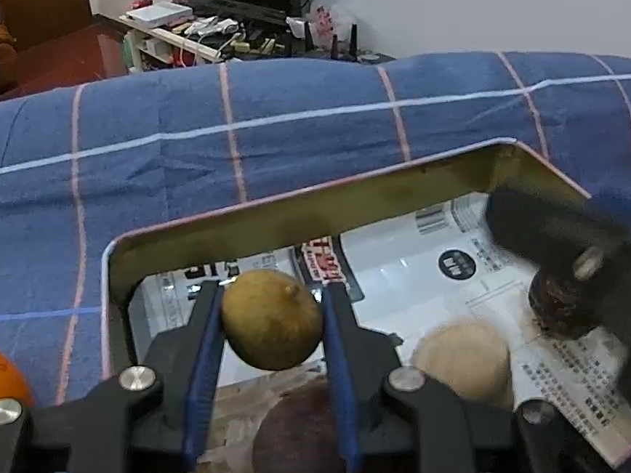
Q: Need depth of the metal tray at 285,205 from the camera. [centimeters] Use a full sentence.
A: In camera coordinates, the metal tray at 285,205 has a depth of 18.7cm.
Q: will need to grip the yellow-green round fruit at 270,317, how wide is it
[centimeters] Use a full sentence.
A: Width-wise, the yellow-green round fruit at 270,317 comes in at 2.5cm.
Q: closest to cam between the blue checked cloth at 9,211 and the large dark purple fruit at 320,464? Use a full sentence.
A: From the camera's viewpoint, the closer of the blue checked cloth at 9,211 and the large dark purple fruit at 320,464 is the large dark purple fruit.
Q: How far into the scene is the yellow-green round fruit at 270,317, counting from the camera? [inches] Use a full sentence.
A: The yellow-green round fruit at 270,317 appears at a camera distance of 4.0in.
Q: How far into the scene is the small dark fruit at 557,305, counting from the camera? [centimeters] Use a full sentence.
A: Looking through the camera, the small dark fruit at 557,305 is about 14.5cm away.
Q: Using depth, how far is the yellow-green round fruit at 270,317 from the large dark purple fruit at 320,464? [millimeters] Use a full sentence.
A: The actual distance between the yellow-green round fruit at 270,317 and the large dark purple fruit at 320,464 is close to 40mm.
